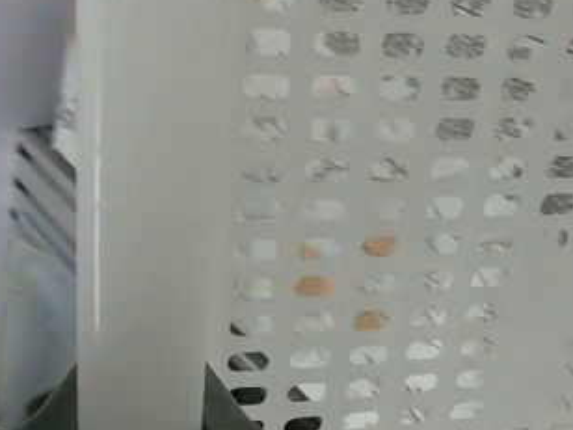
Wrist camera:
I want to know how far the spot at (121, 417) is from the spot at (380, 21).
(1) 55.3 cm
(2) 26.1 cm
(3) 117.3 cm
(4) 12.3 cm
(4) 12.3 cm
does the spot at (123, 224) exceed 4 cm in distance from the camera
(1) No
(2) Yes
(2) Yes
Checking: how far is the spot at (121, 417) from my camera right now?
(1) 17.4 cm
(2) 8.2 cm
(2) 8.2 cm
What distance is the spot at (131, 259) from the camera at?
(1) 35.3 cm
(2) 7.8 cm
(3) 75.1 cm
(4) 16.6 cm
(2) 7.8 cm
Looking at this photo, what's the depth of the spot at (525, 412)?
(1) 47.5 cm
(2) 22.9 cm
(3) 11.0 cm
(2) 22.9 cm
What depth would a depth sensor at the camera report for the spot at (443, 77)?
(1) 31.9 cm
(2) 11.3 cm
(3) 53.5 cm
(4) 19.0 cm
(4) 19.0 cm
